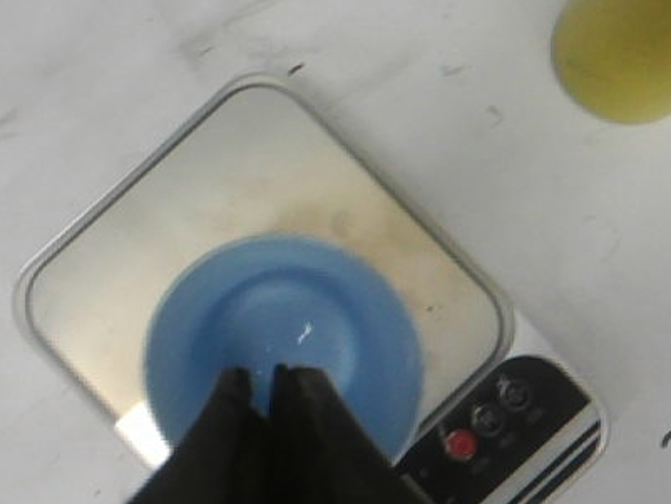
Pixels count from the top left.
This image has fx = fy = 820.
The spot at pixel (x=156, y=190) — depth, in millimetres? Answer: 298 mm
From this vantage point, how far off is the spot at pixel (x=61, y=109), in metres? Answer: 0.34 m
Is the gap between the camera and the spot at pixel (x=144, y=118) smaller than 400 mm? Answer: Yes
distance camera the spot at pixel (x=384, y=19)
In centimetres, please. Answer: 35 cm
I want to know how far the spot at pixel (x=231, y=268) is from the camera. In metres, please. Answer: 0.22 m
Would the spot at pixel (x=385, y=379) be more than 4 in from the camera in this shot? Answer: Yes
